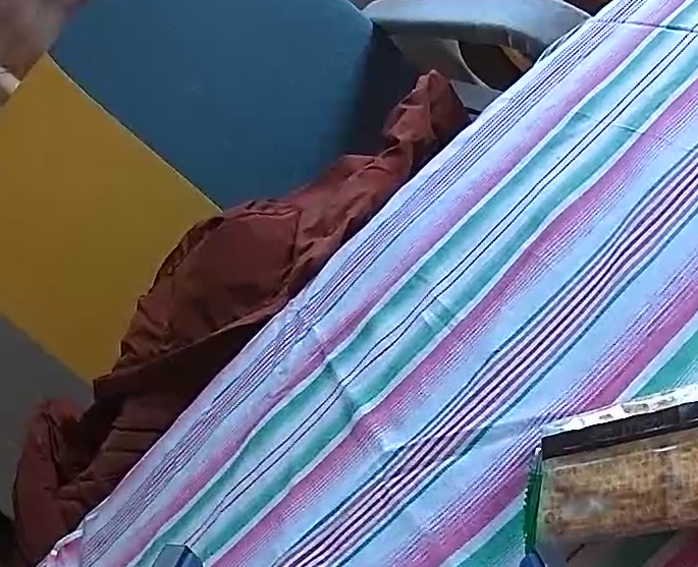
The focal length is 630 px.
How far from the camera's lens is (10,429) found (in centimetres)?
102.3

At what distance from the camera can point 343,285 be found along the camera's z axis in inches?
17.54

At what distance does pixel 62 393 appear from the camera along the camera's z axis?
1.015 meters

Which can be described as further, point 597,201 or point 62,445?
point 62,445

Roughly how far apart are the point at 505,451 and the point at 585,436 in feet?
0.175

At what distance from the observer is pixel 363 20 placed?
0.924 m

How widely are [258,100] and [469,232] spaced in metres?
0.639

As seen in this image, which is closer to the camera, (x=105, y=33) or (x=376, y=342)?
(x=376, y=342)

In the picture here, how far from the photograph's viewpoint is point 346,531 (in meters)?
0.295

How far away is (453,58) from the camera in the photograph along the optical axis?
1.263 meters

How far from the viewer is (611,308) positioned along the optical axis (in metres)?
0.267

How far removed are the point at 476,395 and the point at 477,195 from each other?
0.156 metres

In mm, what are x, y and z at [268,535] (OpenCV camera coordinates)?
(-47, 142, 333)

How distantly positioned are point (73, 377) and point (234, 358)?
642 mm

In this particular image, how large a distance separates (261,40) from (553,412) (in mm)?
817

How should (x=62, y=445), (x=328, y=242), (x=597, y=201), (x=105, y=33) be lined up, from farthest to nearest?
(x=105, y=33), (x=62, y=445), (x=328, y=242), (x=597, y=201)

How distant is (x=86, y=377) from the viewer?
1011 millimetres

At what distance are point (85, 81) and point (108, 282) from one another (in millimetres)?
332

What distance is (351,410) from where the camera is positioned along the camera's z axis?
35.2 cm

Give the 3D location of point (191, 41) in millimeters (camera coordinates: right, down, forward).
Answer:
(-241, -383, 902)

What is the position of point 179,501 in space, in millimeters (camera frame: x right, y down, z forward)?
(-123, 154, 419)

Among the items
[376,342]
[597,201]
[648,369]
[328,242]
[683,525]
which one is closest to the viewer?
[683,525]

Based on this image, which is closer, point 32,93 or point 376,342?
point 376,342
